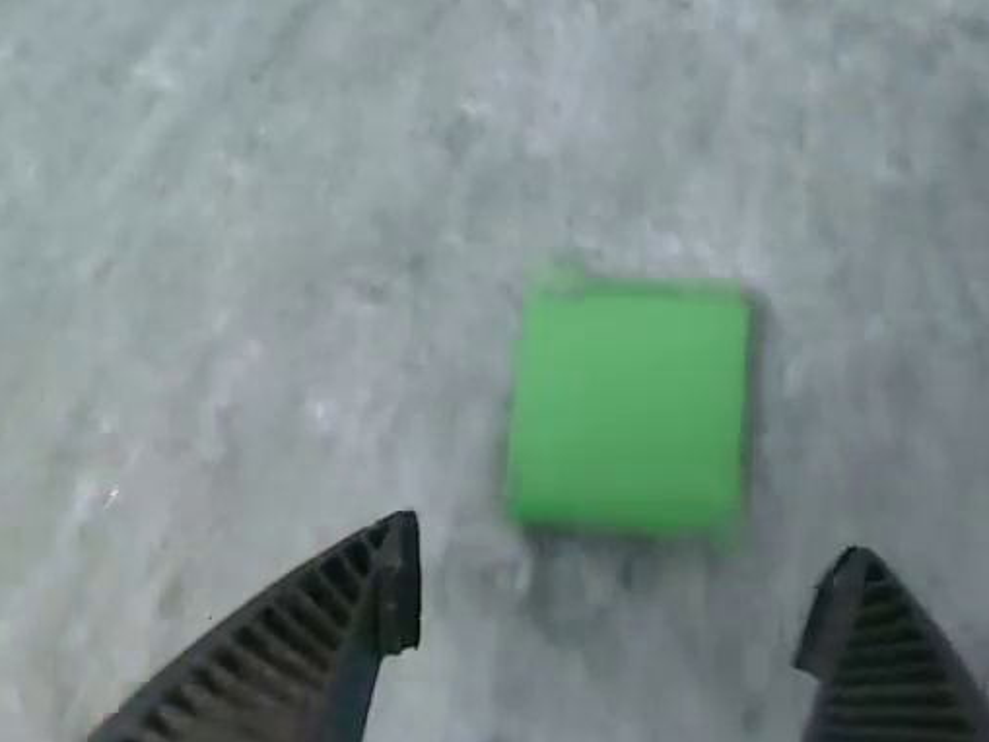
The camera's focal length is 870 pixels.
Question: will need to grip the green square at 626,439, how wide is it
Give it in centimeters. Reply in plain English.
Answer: The width across the green square at 626,439 works out to 3.7 cm.

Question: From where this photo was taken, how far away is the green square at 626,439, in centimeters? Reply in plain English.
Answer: Along the camera's viewing axis, the green square at 626,439 is 14.0 cm out.

